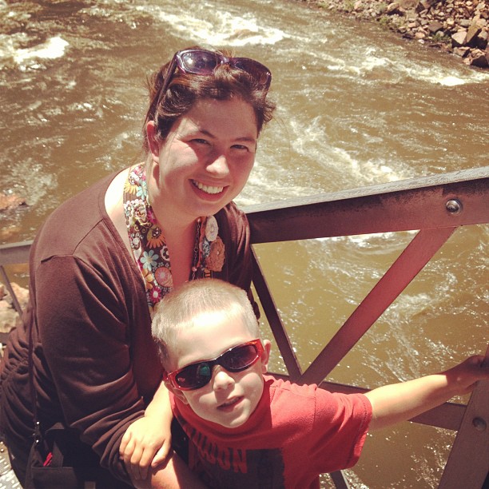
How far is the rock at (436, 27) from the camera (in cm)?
971.1
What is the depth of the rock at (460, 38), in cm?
915.2
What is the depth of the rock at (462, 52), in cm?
896.9
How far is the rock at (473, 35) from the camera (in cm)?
896.9
